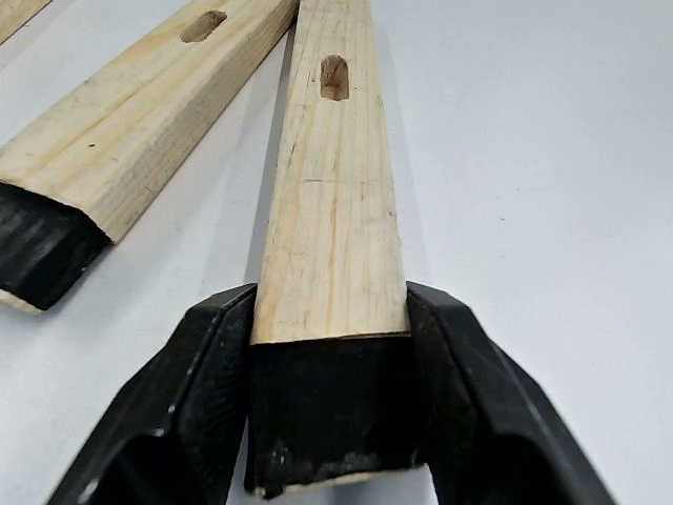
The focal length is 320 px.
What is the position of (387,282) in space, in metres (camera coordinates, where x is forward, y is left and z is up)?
(0.084, -0.014, -0.003)

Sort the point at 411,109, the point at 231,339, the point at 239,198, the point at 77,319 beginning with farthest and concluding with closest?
the point at 411,109 > the point at 239,198 > the point at 77,319 > the point at 231,339

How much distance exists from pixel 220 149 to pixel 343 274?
8.4 centimetres

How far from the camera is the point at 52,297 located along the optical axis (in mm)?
91

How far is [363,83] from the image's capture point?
129mm

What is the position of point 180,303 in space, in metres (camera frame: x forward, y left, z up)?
(0.097, 0.046, -0.009)

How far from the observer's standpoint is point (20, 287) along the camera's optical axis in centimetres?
8.1

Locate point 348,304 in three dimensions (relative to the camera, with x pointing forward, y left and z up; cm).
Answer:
(8.0, -0.4, -0.8)

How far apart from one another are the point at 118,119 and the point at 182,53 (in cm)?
4.6

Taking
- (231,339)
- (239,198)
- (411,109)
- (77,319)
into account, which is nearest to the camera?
(231,339)

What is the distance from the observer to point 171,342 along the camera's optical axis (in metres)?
0.064

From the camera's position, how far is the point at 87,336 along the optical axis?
0.090m

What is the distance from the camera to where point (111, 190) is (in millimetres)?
93

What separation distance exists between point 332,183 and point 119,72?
0.304 ft

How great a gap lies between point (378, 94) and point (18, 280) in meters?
0.130

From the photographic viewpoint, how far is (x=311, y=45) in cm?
14.1

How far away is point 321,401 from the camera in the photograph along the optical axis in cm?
7.3

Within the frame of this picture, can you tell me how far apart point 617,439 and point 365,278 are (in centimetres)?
8.1

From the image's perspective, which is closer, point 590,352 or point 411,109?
point 590,352

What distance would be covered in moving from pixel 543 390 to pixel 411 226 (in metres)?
0.071

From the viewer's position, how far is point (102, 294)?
0.097m

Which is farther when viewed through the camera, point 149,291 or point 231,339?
point 149,291

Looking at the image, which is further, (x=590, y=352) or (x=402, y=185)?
(x=402, y=185)
